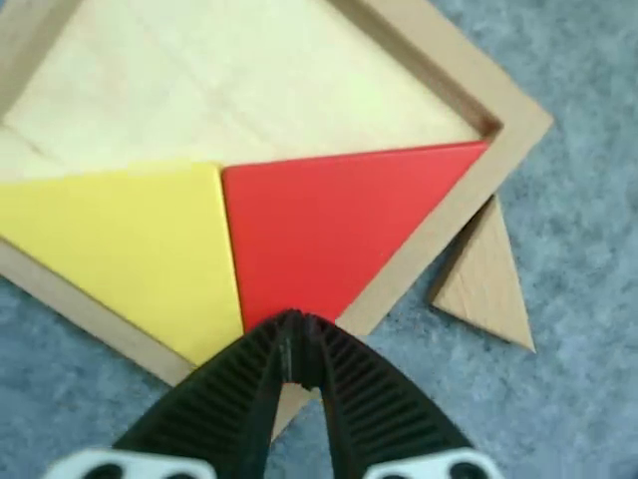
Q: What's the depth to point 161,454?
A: 7.6 centimetres
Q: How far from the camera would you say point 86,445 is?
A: 13.6 centimetres
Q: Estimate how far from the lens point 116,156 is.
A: 11.7 centimetres
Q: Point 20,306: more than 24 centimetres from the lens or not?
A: no
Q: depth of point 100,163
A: 11.7 centimetres
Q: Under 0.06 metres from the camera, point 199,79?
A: no
